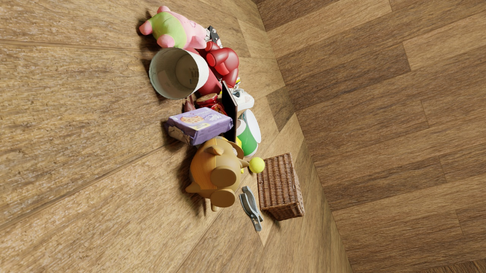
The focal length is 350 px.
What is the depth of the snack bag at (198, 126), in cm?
94.7
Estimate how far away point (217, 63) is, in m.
1.16
